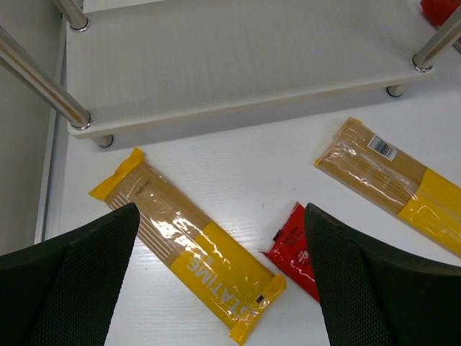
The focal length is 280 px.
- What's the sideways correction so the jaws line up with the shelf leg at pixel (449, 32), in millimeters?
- Probably 253 millimeters right.
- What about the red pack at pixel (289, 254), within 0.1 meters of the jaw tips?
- No.
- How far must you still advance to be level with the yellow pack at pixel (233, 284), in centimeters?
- 3.6 centimeters.
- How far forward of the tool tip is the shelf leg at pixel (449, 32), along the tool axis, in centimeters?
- I'd say 24.8 centimeters.
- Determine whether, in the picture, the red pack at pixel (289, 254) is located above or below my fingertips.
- In the picture, the red pack at pixel (289, 254) is below the fingertips.
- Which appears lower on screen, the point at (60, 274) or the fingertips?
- The point at (60, 274) is lower in the picture.
